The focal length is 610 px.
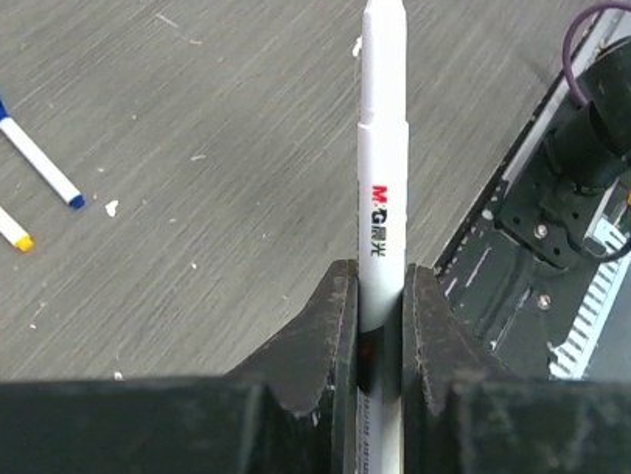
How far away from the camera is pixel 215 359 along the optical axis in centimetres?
38.2

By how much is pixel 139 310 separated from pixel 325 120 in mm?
190

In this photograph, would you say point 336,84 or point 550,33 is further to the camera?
point 550,33

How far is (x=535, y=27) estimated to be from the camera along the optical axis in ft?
1.799

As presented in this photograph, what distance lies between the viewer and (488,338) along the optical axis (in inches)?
16.80

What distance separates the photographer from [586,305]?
45.3 cm

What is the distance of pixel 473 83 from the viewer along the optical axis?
506 mm

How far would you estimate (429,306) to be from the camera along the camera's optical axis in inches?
4.39

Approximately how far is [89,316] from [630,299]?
39.4cm

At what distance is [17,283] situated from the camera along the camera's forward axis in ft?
1.220

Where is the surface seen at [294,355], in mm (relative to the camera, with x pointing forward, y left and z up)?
(91, 3, -17)

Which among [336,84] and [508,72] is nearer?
[336,84]

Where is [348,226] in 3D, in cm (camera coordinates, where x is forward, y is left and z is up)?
(43.3, -2.5, 0.8)

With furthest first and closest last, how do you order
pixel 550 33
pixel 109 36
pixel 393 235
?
pixel 550 33
pixel 109 36
pixel 393 235

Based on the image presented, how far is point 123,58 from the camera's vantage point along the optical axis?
0.437 meters

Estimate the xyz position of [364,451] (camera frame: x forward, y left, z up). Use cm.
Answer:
(13.9, -1.1, -4.8)

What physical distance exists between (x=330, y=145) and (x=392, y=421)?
335mm

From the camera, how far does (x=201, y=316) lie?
38.9 cm

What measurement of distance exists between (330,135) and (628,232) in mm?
268

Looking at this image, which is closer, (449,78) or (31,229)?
(31,229)

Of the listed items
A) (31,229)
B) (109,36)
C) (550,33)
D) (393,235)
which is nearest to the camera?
(393,235)

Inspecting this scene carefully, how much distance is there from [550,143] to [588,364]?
0.176 metres

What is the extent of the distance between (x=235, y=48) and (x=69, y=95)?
0.121 metres
